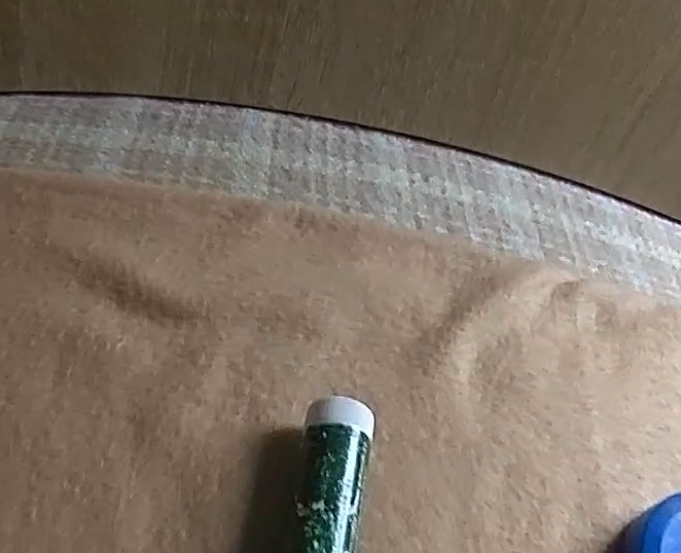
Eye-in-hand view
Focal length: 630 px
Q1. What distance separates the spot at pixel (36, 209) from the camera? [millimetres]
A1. About 175 mm from the camera.

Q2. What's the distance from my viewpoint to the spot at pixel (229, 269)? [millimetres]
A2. Its depth is about 173 mm.

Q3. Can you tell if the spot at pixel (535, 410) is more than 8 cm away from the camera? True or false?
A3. True.

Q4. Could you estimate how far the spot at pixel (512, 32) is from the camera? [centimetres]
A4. Close to 21.2 cm.

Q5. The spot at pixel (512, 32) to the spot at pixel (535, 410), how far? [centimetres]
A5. That's roughly 13.5 cm.

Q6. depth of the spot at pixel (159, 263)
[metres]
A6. Approximately 0.169 m.

